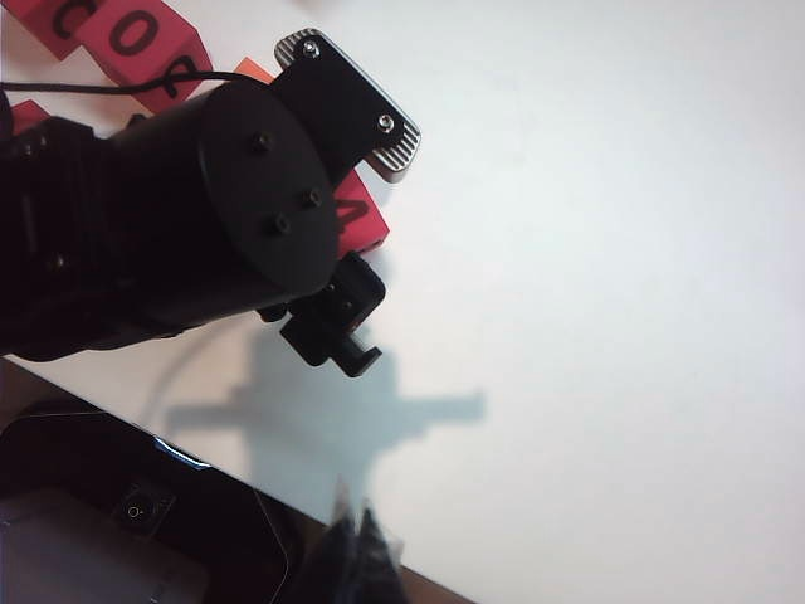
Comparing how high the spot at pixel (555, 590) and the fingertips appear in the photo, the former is lower.
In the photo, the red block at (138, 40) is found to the left of the gripper.
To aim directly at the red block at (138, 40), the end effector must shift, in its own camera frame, up.
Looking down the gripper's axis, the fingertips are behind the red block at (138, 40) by 31 cm.
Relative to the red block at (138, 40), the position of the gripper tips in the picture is lower.
